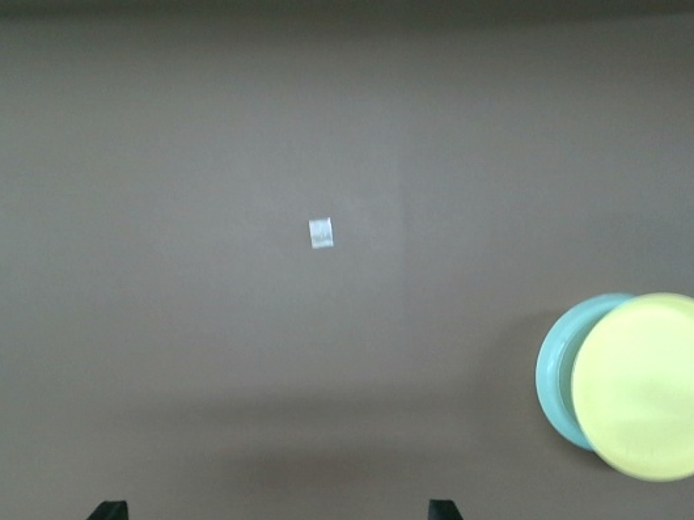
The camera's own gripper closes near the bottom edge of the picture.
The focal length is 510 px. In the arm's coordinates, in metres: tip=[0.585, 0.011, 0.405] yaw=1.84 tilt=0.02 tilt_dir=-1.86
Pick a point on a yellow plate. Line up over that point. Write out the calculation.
Yellow plate: at (648, 376)
Spot straight below the gripper: (309, 348)
Error right in the picture ≈ 0.321 m
Error up in the picture ≈ -0.018 m
Picture right, in the arm's axes = (cos(yaw), sin(yaw)) = (cos(1.84), sin(1.84)) = (-0.266, 0.964)
Picture up, in the arm's axes = (-sin(yaw), cos(yaw)) = (-0.964, -0.266)
Move = error right * picture right + error up * picture up = 0.321 * (-0.266, 0.964) + (-0.018) * (-0.964, -0.266) = (-0.068, 0.314) m
Goal = tip + move = (0.585, 0.011) + (-0.068, 0.314) = (0.517, 0.325) m
Distance to move = sqrt((-0.068)^2 + 0.314^2) = 0.321 m
Lined up to begin with (within 0.02 m)? 0.321 >= 0.02, so no
